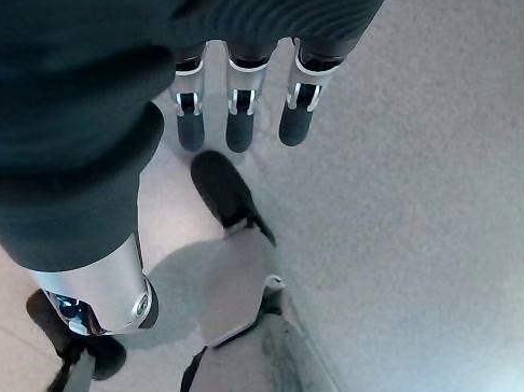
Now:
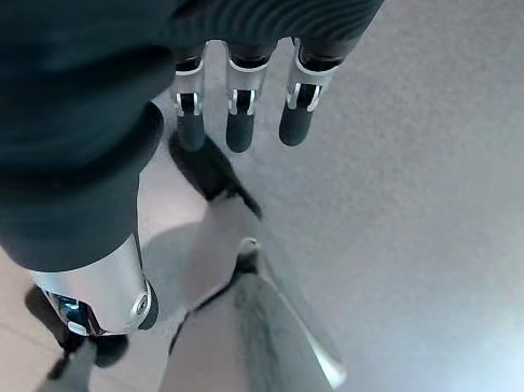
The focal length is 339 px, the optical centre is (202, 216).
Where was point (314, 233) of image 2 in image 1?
[329, 269]
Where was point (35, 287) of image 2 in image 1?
[35, 289]
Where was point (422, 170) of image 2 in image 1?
[446, 219]
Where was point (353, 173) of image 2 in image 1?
[376, 214]
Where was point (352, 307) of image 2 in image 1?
[359, 348]
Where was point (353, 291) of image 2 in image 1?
[362, 332]
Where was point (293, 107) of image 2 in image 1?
on the gripper
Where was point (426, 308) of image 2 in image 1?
[435, 358]
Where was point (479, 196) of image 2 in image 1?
[500, 251]
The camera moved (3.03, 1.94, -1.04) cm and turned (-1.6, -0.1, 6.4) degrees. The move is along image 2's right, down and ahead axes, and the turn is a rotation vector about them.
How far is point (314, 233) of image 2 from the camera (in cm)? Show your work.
Match in image 1: (329, 269)
Lens distortion: small
Corrected for the turn = (329, 269) rotated by (1.6, 0.1, -6.4) degrees = (334, 245)
Parallax in x = 334 - 314 = 20 px
Pixels from centre = 334 - 202 = 132 px
Depth = (focal length × move right - pixels from centre × move ahead) / parallax = (339 × 3.03 - 132 × (-1.04)) / 20 = (1027.17 - (-137.28)) / 20 = 1164.45 / 20 = 58.2 cm
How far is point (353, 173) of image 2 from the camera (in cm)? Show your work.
Match in image 1: (376, 214)
Lens distortion: small
Corrected for the turn = (376, 214) rotated by (1.6, 0.1, -6.4) degrees = (375, 185)
Parallax in x = 375 - 353 = 22 px
Pixels from centre = 375 - 202 = 173 px
Depth = (focal length × move right - pixels from centre × move ahead) / parallax = (339 × 3.03 - 173 × (-1.04)) / 22 = (1027.17 - (-179.92)) / 22 = 1207.09 / 22 = 54.9 cm
